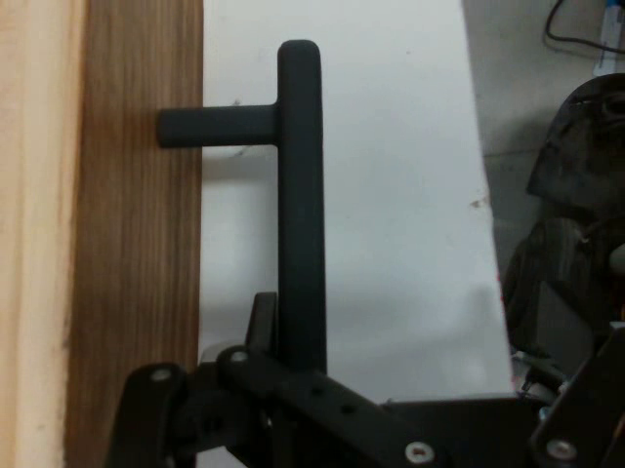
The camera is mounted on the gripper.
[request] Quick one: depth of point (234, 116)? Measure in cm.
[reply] 19.2 cm
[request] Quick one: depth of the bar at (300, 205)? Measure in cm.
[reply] 17.8 cm
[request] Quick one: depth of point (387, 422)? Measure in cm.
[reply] 10.3 cm
